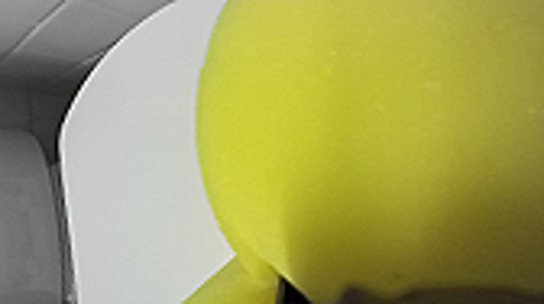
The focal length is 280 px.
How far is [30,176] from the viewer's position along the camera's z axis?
33.3 cm

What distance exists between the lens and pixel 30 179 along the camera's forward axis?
331 millimetres

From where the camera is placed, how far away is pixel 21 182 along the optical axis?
32.5 centimetres

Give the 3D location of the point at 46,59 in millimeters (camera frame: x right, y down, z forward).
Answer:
(-302, -132, 390)

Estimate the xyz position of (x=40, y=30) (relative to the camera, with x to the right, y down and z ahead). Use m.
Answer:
(-0.255, -0.141, 0.319)

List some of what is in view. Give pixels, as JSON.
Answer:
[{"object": "sponge", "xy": [380, 137]}, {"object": "curved white lid", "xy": [137, 185]}]

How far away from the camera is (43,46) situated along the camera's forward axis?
355 mm

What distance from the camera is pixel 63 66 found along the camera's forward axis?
41.7 centimetres

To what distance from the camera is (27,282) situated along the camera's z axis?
0.309 metres

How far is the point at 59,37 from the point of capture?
13.23 inches

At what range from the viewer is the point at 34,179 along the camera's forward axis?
0.332 m
